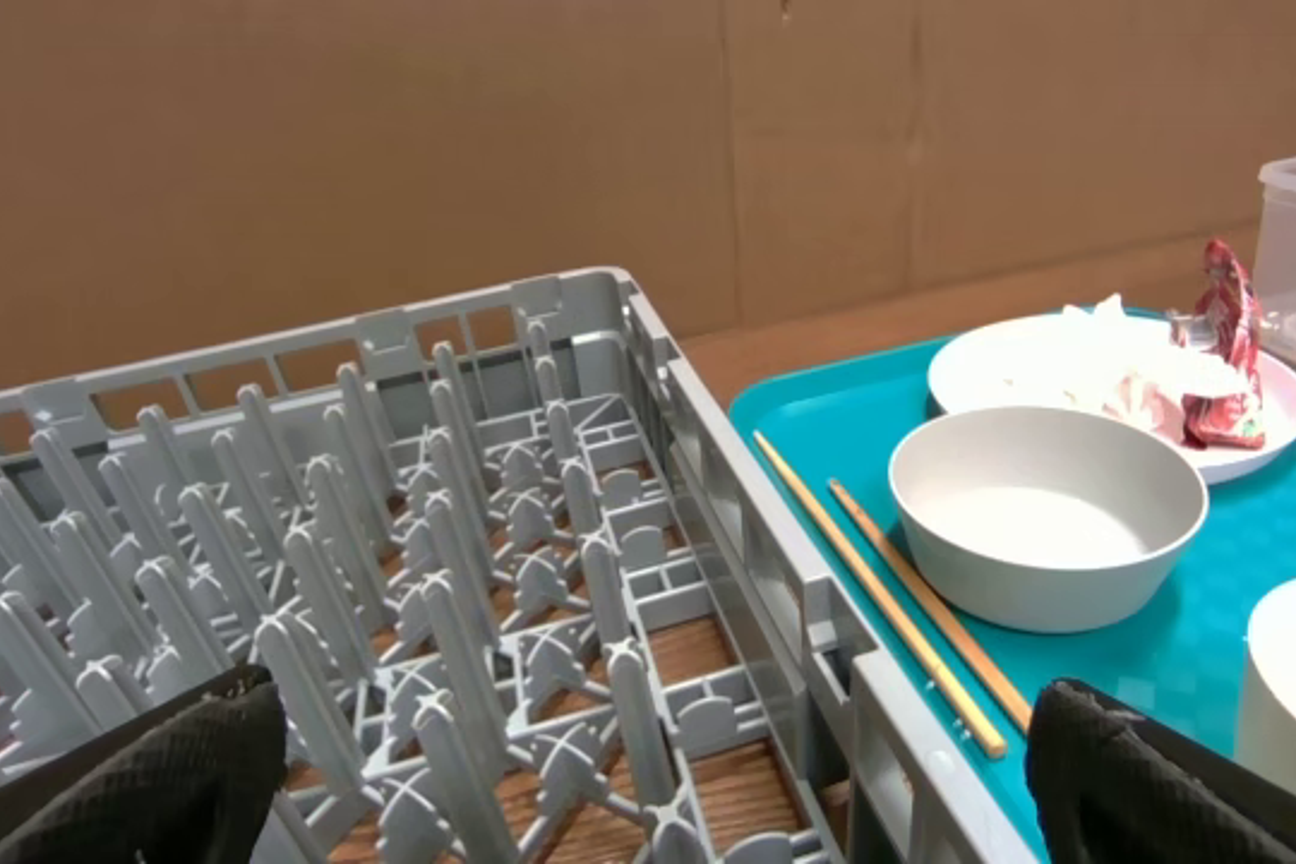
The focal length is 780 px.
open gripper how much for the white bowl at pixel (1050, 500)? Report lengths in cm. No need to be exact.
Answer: Roughly 11 centimeters.
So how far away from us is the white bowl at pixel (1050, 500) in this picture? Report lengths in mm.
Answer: The white bowl at pixel (1050, 500) sits about 366 millimeters away.
